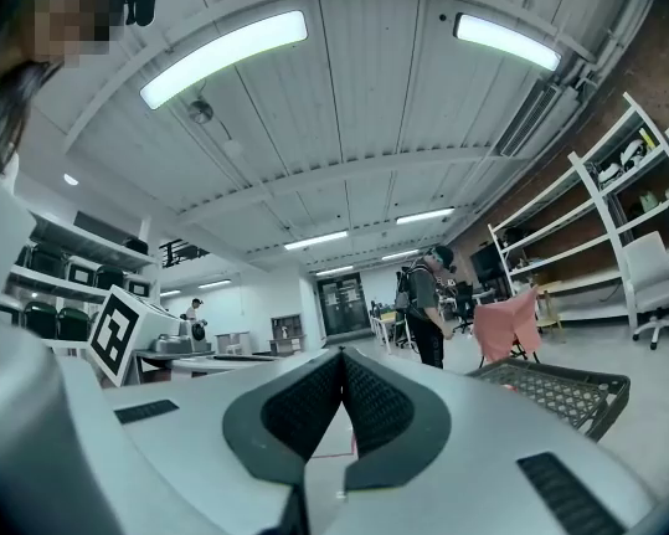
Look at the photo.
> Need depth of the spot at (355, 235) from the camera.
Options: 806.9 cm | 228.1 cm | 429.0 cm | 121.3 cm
429.0 cm
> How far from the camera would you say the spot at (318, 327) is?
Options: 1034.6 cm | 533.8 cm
533.8 cm
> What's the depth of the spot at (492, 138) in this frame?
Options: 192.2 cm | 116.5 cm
192.2 cm
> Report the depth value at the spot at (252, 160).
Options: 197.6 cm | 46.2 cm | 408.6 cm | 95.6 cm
197.6 cm
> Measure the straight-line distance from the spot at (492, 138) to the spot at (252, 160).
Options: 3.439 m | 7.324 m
3.439 m
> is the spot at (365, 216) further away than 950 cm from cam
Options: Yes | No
No
